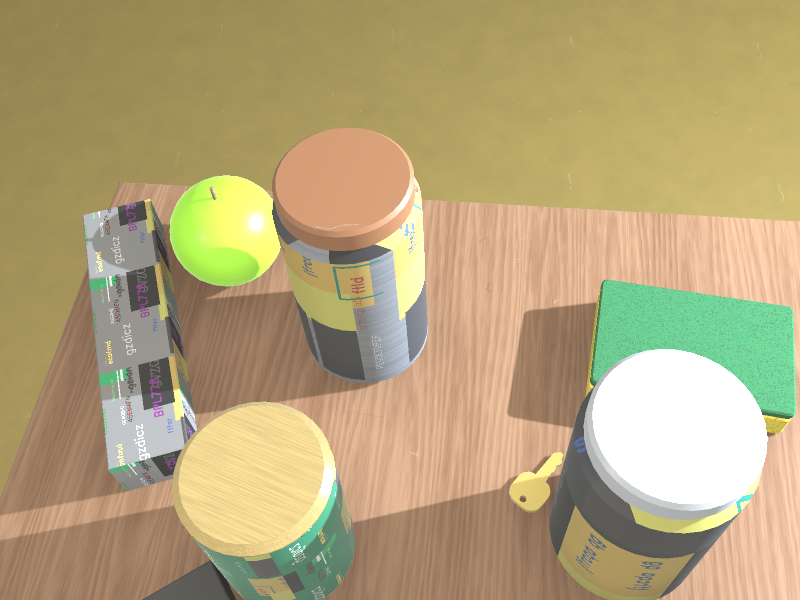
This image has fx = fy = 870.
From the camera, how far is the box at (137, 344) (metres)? 0.519m or so.
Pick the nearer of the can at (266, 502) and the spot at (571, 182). the can at (266, 502)
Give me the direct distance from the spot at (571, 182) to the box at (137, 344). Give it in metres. Close to 1.219m.
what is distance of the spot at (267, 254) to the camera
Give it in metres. Somewhere near 0.549m.
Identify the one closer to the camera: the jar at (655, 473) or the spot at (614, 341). The jar at (655, 473) is in front.
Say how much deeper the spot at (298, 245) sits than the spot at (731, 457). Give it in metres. About 0.079m.
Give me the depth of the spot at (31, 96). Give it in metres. I'd say 1.814m.
